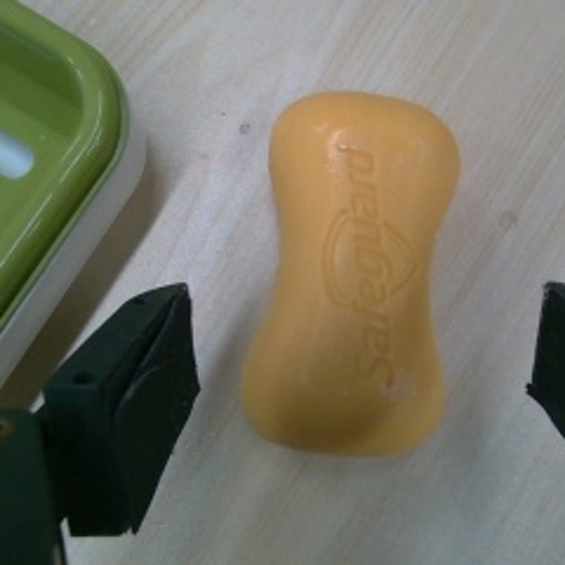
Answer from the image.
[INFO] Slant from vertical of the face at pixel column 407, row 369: 71 deg
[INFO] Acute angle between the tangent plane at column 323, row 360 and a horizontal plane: 9 deg
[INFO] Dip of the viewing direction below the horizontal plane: 84 deg
